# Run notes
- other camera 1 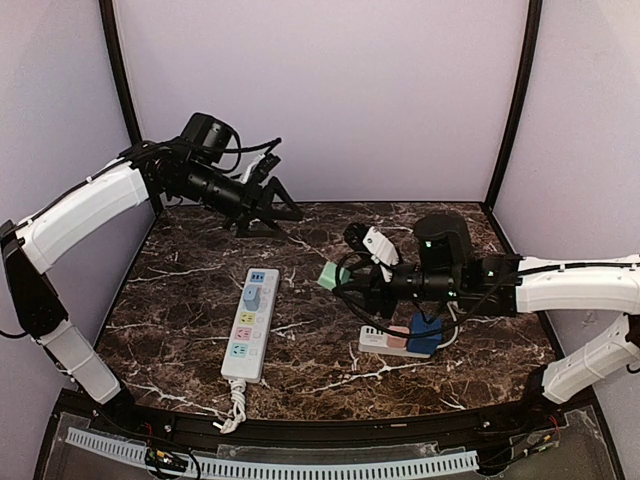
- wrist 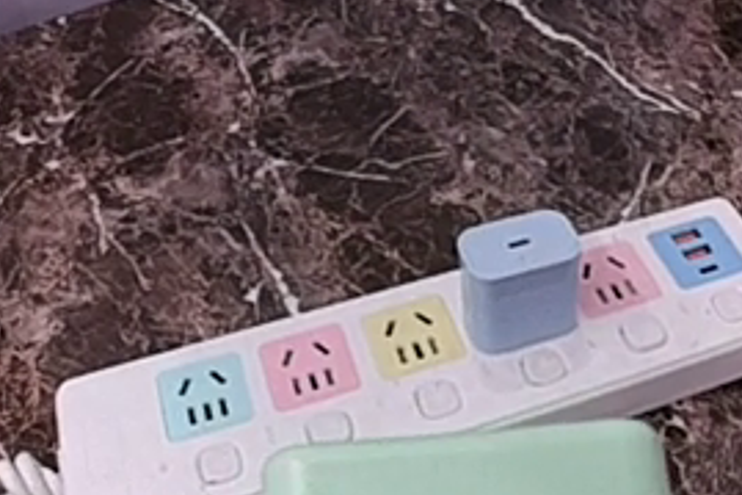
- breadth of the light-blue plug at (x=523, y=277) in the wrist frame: 0.04 m
